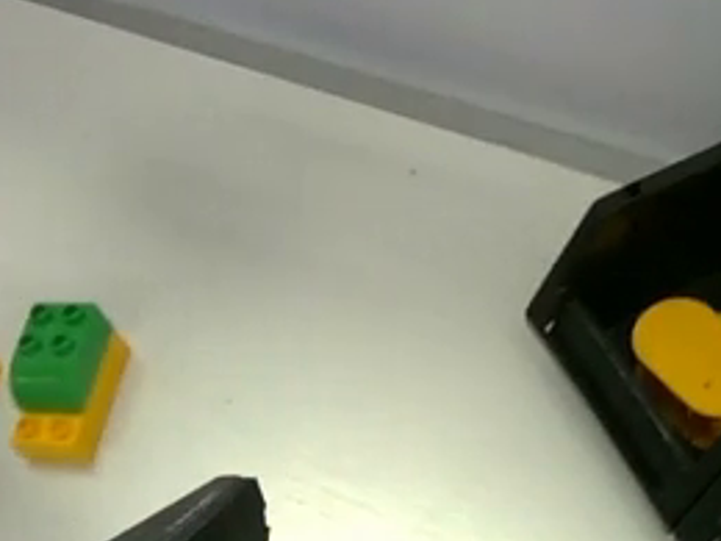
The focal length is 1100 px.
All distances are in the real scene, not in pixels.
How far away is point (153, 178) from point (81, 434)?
169 mm

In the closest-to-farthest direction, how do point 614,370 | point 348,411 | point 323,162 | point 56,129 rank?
1. point 614,370
2. point 348,411
3. point 323,162
4. point 56,129

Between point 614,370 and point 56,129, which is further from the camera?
point 56,129

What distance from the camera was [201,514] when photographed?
13.0cm

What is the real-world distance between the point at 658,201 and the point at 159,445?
249 mm

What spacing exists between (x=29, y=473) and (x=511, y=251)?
9.73 inches

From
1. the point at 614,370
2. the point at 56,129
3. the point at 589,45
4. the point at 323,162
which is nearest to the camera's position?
the point at 614,370

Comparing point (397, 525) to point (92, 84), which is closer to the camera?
point (397, 525)

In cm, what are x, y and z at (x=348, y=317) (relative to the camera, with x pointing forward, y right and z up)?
(53.2, -0.5, -2.3)

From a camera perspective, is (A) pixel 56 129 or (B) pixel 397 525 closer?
(B) pixel 397 525

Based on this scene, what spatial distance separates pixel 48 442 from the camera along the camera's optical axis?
0.505 meters

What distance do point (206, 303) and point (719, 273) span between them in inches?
9.85

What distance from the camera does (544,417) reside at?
1.547ft

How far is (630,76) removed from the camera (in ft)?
1.788

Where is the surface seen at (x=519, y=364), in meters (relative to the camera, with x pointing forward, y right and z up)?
(0.492, 0.073, -0.043)

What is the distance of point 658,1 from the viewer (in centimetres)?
50.0

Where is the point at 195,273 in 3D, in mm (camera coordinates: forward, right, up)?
(573, -82, -2)

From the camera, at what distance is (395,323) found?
20.59 inches

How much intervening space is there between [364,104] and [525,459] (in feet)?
0.859

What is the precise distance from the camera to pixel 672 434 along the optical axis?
0.404 m

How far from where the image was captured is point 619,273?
0.462m

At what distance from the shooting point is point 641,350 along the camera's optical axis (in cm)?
44.1

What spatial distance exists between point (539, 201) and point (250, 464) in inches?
7.58
